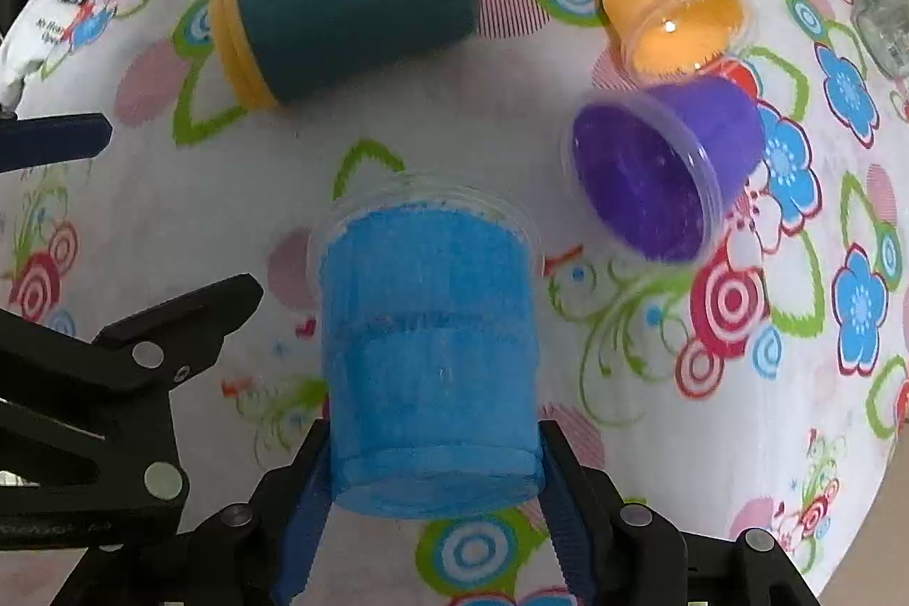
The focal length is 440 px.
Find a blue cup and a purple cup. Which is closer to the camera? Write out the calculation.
Blue cup: pixel (430, 360), depth ≈ 9.6 cm
Purple cup: pixel (659, 168), depth ≈ 14.5 cm
Depths: 9.6 < 14.5
Answer: blue cup
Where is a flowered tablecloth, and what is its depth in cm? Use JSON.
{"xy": [651, 402], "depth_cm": 18.2}
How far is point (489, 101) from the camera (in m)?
0.184
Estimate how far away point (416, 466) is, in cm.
8.7
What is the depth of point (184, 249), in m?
0.184
